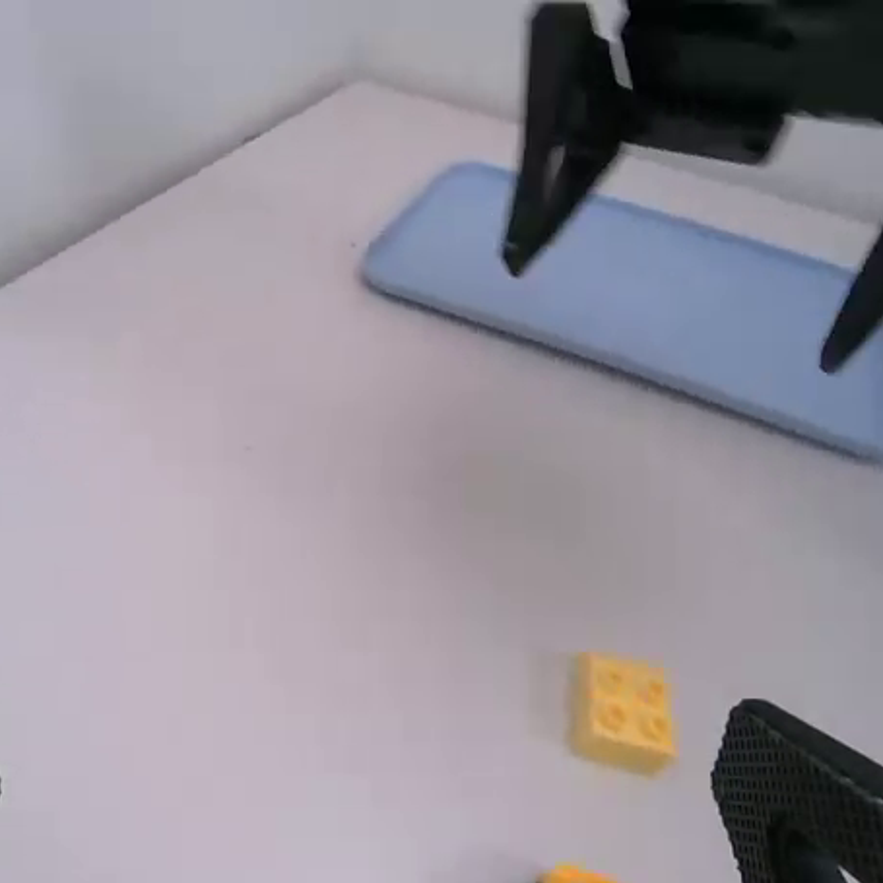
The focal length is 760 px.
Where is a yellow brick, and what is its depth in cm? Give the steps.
Pixel: (620, 703)
Edge pixels: (623, 660), (623, 767)
Size in pixels = 767 - 660 = 107 px
Actual size: about 4.0 cm
Depth = focal length * actual size / size in pixels = 760 * 4.0 / 107 = 28.4 cm
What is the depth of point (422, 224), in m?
0.612
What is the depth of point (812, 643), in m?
0.356
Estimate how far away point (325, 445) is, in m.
0.408
